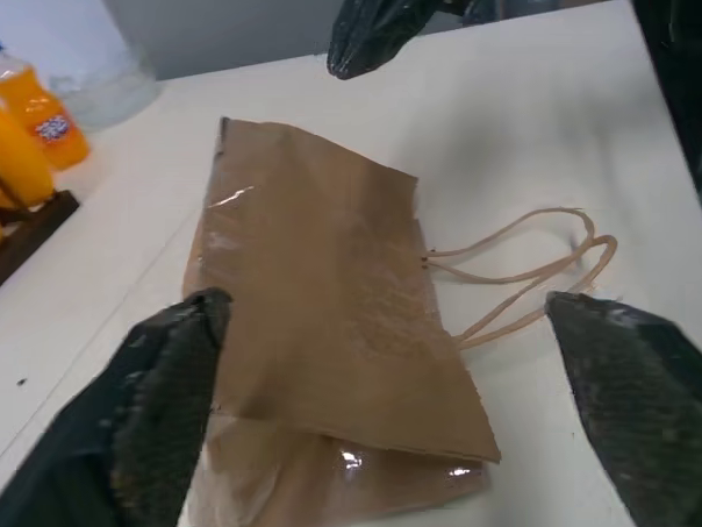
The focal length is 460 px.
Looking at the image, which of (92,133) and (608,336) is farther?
(92,133)

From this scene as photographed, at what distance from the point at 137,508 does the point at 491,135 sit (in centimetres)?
36.9

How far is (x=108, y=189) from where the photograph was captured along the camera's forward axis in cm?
49.7

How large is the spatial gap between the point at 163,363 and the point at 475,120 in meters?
0.38

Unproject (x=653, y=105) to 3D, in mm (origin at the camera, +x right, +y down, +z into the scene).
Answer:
(233, -122, 350)

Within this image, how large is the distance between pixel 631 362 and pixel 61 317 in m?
0.39

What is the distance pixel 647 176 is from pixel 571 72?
0.571 ft

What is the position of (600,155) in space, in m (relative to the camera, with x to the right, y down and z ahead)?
(0.175, -0.076, 0.320)

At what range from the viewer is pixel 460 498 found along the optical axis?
0.18 metres

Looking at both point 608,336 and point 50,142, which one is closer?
point 608,336

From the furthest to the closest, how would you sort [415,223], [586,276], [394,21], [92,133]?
[92,133]
[415,223]
[586,276]
[394,21]

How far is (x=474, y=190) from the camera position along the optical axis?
0.33 m

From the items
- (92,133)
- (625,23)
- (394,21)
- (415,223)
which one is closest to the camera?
(394,21)

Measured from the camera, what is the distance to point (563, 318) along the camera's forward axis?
95mm

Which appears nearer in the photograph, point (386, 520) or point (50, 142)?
point (386, 520)

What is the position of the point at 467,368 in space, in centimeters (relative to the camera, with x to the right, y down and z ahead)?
(5.7, 5.1, 22.2)

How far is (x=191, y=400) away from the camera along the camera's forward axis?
0.256 ft

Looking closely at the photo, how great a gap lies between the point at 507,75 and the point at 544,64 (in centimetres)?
3.7

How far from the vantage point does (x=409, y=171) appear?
36.2 centimetres

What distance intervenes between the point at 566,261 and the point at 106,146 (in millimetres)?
575

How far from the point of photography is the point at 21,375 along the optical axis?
1.025ft

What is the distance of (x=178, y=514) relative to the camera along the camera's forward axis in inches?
2.86

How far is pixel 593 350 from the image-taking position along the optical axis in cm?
8.4
